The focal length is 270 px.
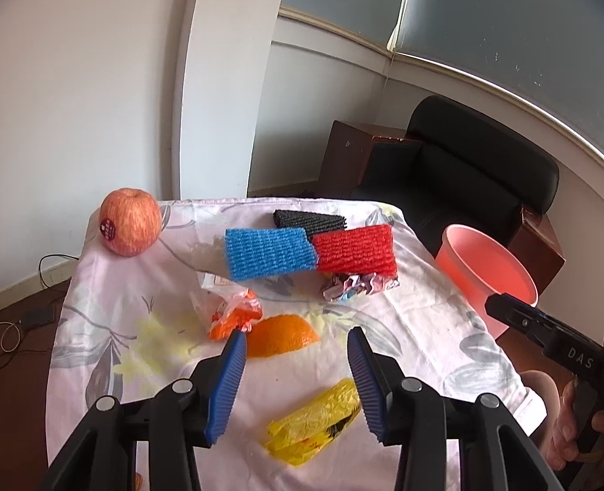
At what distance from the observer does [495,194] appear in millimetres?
957

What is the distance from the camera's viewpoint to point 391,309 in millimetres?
309

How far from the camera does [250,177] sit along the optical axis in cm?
130.4

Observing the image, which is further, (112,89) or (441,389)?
(112,89)

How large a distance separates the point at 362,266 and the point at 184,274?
19.6 cm

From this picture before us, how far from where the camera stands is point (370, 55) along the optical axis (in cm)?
121.5

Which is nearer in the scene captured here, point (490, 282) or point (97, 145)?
point (490, 282)

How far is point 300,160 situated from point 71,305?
1.38 metres

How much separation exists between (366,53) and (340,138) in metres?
0.76

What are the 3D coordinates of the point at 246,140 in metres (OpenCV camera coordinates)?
(-0.192, -0.370, 0.886)

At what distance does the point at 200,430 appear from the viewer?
58mm

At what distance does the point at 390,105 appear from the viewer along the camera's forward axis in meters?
1.51

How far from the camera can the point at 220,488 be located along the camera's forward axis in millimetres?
126

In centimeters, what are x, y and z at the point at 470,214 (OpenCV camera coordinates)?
(74.4, -15.0, 103.2)

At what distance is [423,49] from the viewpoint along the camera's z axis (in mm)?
1173

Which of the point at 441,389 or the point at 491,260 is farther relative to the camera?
the point at 491,260

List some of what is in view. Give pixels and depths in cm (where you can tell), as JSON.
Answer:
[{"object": "yellow wrapper", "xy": [316, 422], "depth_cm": 16.1}, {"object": "dark wooden cabinet", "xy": [345, 157], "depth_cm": 95.0}, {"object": "apple", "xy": [130, 222], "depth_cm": 25.5}, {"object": "orange peel", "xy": [281, 340], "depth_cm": 22.3}, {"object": "pale floral cloth", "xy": [125, 364], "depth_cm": 18.2}, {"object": "window", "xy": [521, 25]}]

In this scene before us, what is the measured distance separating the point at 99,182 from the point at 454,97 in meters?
1.67
